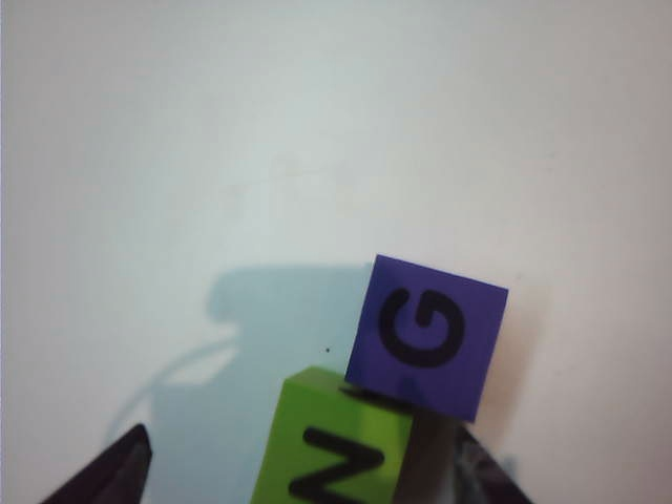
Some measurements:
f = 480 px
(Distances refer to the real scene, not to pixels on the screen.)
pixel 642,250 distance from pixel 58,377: 29.0 cm
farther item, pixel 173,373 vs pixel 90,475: Pixel 173,373
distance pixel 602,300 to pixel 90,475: 20.7 cm
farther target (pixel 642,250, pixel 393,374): Pixel 642,250
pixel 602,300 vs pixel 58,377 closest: Pixel 602,300
